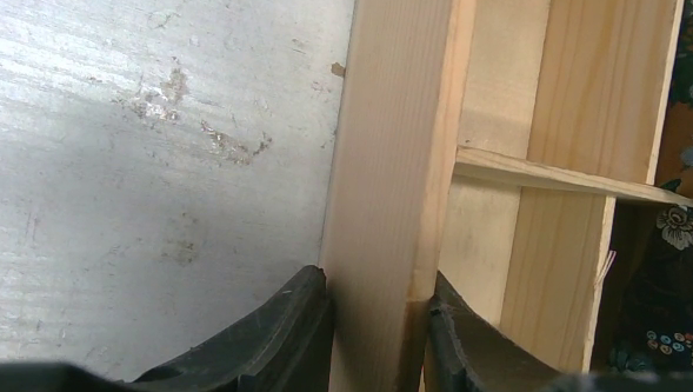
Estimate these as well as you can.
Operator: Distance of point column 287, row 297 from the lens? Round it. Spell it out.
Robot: eleven centimetres
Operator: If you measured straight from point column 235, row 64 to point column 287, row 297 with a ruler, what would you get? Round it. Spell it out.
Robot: seven centimetres
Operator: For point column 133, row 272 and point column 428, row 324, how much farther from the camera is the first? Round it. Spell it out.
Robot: three centimetres
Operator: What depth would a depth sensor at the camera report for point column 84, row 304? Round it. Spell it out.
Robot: thirteen centimetres
